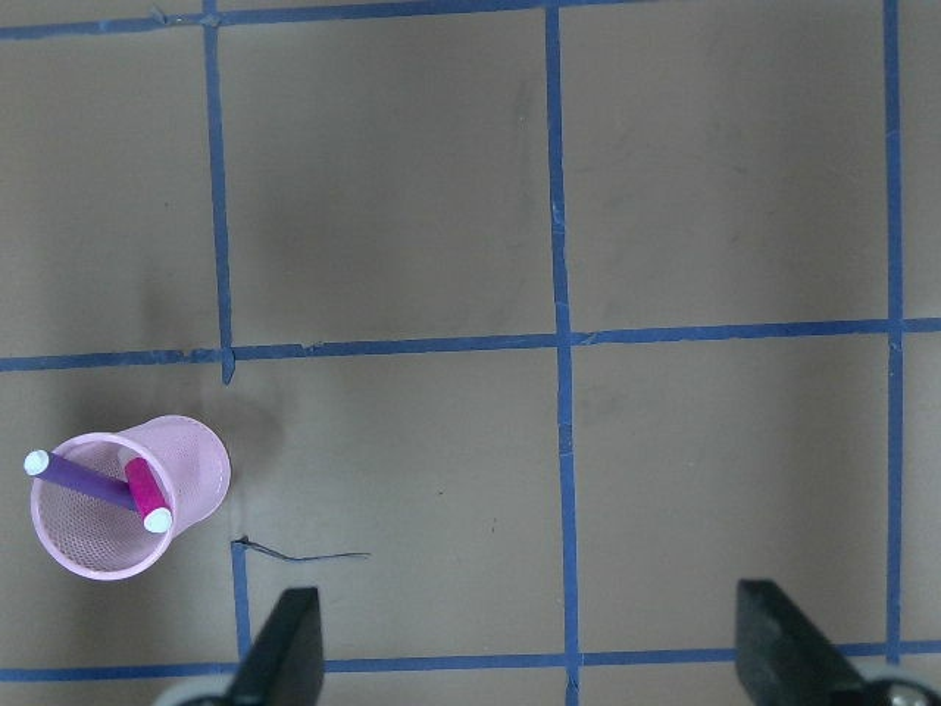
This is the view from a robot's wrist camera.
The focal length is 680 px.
Camera view: the pink pen at x=152, y=506 left or right of the gripper?
Answer: Left.
Is the purple pen at x=44, y=464 leftwards compared to the claw? Write 1 for yes and 0 for no.
Answer: 1
how far forward along the approach axis is the pink pen at x=152, y=506 relative to the finger tips
A rough figure will do.
Answer: About 231 mm.
How far should I advance the hand so its fingertips are level with the purple pen at x=44, y=464? A rough figure will do.
Answer: About 225 mm.
